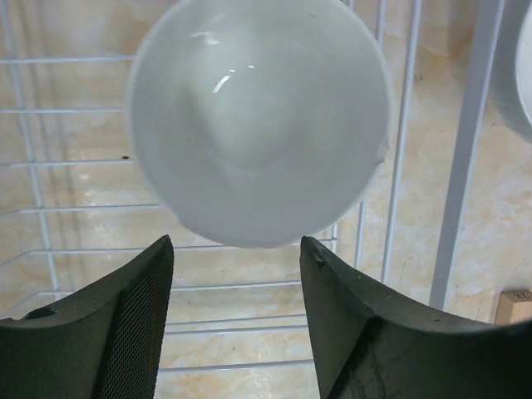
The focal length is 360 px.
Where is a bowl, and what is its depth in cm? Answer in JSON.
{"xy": [256, 116], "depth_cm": 23.1}
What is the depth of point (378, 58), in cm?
15.0
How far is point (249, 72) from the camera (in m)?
0.22
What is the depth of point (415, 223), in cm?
27.1
